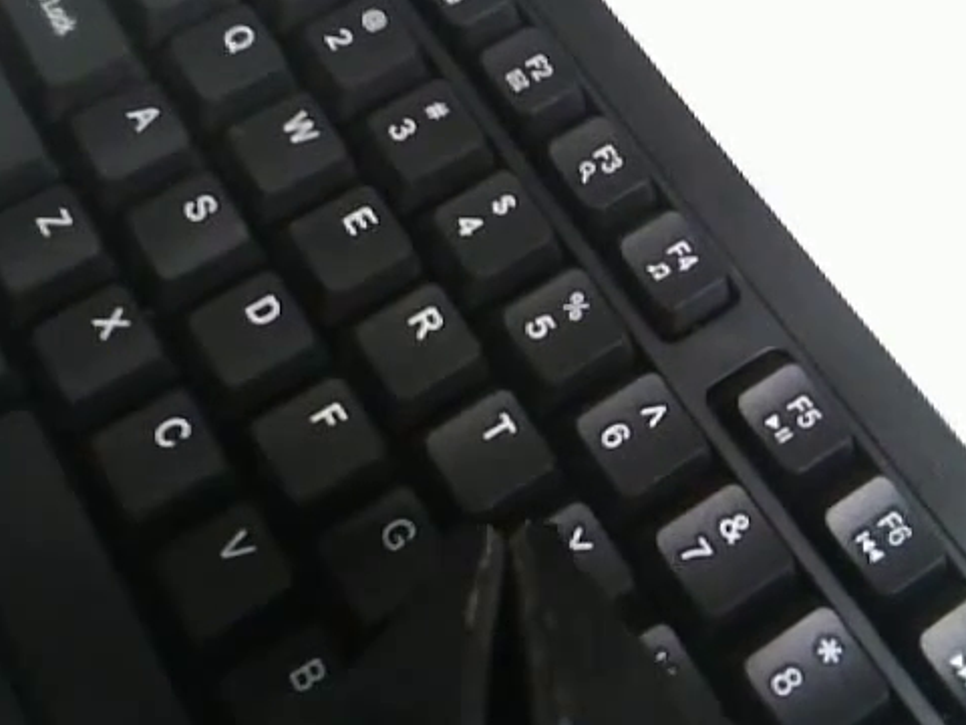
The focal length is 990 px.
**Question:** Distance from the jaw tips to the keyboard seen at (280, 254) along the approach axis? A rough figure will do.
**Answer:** 4 centimeters forward.

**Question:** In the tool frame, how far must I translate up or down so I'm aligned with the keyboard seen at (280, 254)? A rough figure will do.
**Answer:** 4 centimeters up.

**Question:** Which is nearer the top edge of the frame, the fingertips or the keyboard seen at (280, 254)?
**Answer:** The keyboard seen at (280, 254).

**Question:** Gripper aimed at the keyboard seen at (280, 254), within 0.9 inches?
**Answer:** No.

